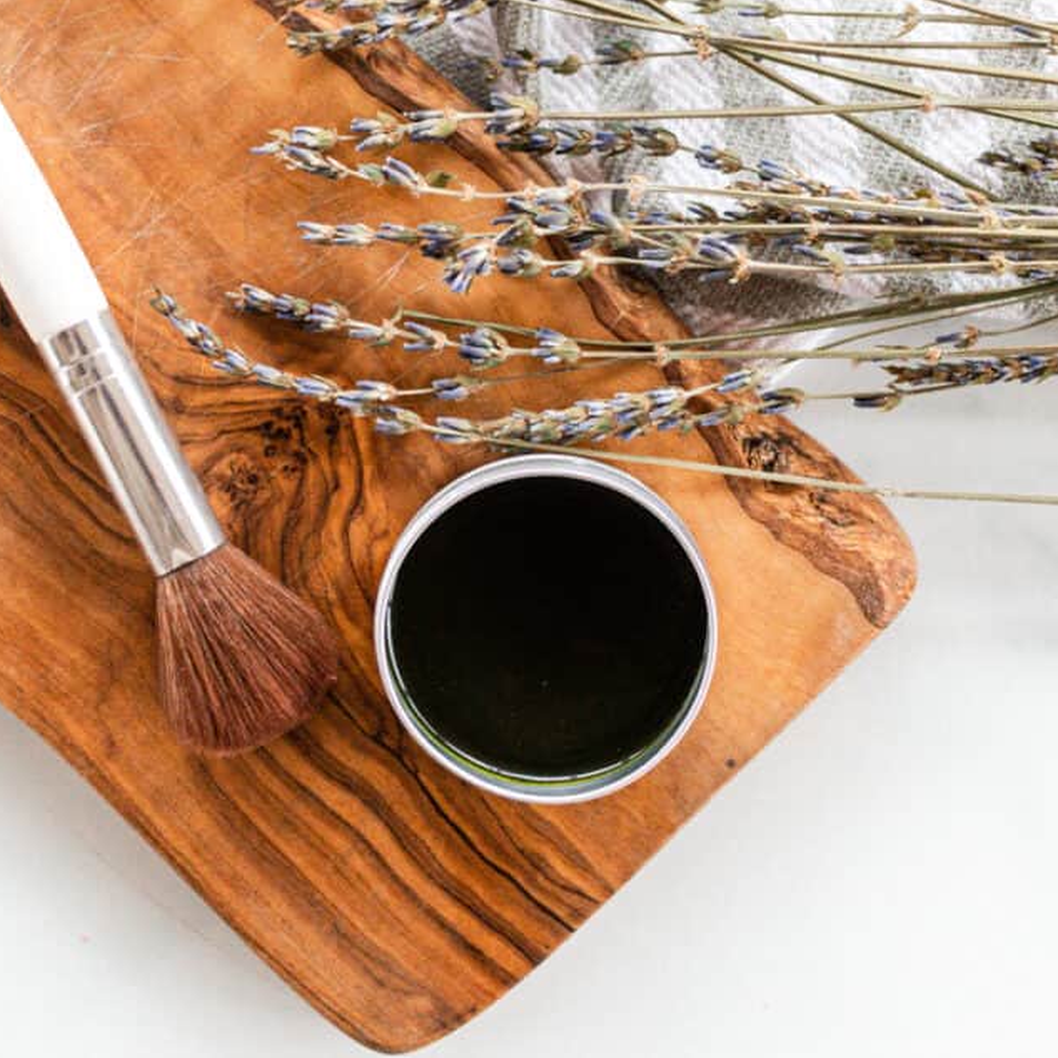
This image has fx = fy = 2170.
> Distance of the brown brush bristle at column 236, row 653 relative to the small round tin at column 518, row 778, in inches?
Approx. 2.2 inches.
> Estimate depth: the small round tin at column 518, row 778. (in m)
Approx. 0.386 meters.
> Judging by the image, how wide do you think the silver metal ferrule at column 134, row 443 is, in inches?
Approx. 0.5 inches.
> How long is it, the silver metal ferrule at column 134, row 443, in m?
Approx. 0.047 meters.
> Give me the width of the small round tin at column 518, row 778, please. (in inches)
Approx. 2.4 inches.
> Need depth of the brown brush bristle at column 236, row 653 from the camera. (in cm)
Approx. 38.4 centimeters.
